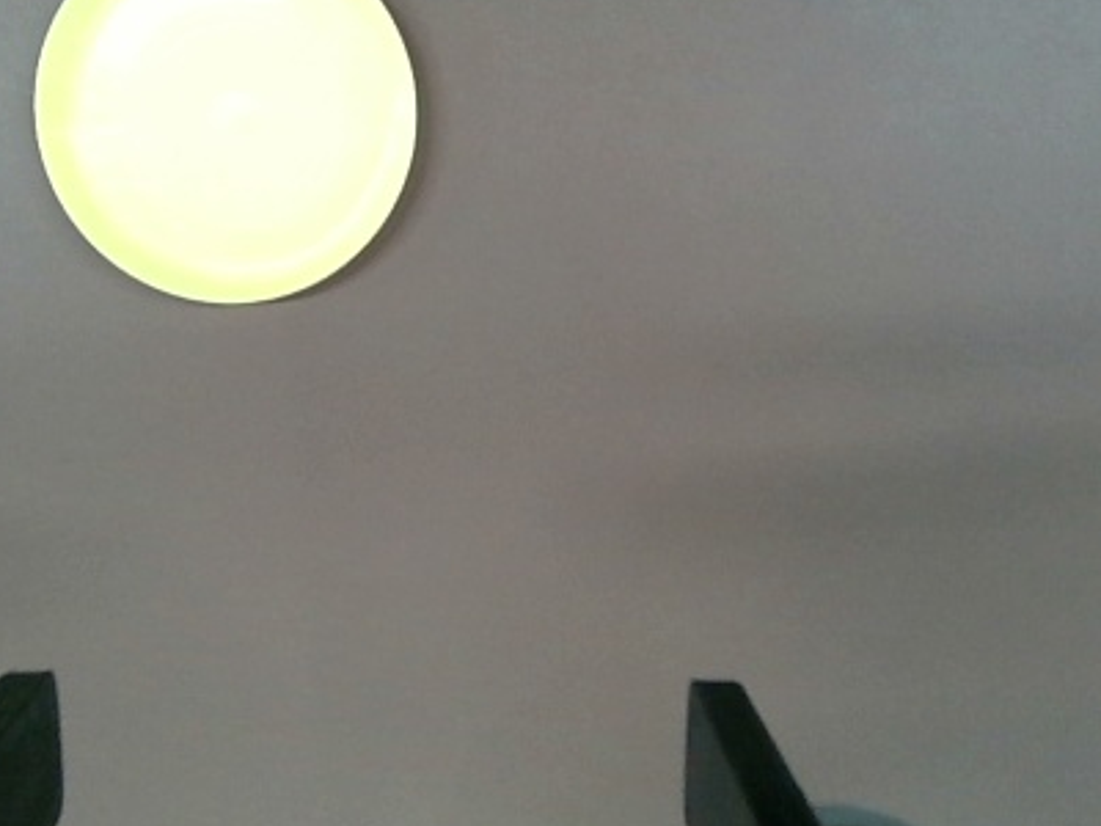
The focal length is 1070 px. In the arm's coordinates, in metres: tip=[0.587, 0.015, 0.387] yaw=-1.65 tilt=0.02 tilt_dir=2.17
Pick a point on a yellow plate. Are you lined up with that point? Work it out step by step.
Yellow plate: pixel (224, 97)
Going straight down, the gripper lands at: (437, 335)
Offset right in the picture ≈ -0.105 m
Offset up in the picture ≈ 0.121 m
Picture right, in the arm's axes = (cos(yaw), sin(yaw)) = (cos(-1.65), sin(-1.65)) = (-0.079, -0.997)
Picture up, in the arm's axes = (-sin(yaw), cos(yaw)) = (0.997, -0.079)
Move = offset right * picture right + offset up * picture up = -0.105 * (-0.079, -0.997) + 0.121 * (0.997, -0.079) = (0.129, 0.095) m
Goal = tip + move = (0.587, 0.015) + (0.129, 0.095) = (0.716, 0.110) m
Distance to move = sqrt(0.129^2 + 0.095^2) = 0.160 m
Lined up (within 0.02 m)? 0.160 >= 0.02, so no
